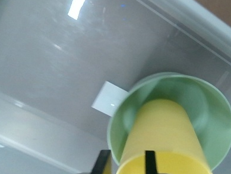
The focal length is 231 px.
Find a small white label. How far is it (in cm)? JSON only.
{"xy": [107, 99], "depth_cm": 23.9}
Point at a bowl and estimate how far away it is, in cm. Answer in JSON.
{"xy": [214, 115], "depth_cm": 24.5}
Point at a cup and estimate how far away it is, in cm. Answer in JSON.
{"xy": [164, 139], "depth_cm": 17.3}
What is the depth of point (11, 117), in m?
0.24
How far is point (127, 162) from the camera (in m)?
0.17
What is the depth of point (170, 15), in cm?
21.7
